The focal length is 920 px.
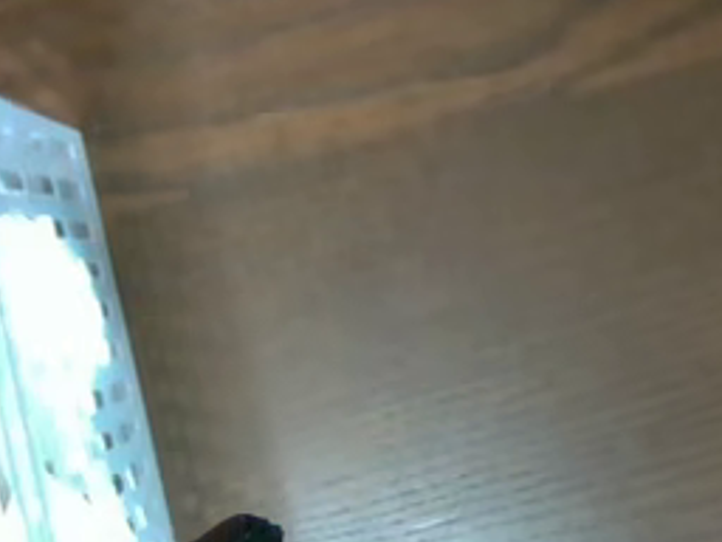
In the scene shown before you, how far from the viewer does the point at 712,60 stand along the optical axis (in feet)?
0.989

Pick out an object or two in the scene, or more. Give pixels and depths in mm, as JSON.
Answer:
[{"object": "white basket", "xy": [74, 320], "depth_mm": 310}]

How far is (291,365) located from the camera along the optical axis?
1.088 feet

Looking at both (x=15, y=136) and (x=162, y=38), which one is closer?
(x=15, y=136)

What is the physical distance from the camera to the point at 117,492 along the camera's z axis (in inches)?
12.09

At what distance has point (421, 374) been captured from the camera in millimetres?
323

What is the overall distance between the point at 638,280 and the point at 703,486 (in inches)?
3.00

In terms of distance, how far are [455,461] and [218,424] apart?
84mm

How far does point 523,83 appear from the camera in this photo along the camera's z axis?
0.314 metres

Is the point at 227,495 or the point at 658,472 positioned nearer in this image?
the point at 658,472

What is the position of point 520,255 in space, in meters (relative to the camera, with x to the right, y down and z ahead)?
(0.056, -0.005, 0.316)

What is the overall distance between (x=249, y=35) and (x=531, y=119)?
10.2cm

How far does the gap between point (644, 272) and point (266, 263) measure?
0.132m

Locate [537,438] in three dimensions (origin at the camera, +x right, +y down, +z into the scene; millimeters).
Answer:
(62, 59, 316)

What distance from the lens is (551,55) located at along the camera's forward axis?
312mm

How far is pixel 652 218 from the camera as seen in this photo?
0.307 metres

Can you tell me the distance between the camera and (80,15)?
342 millimetres
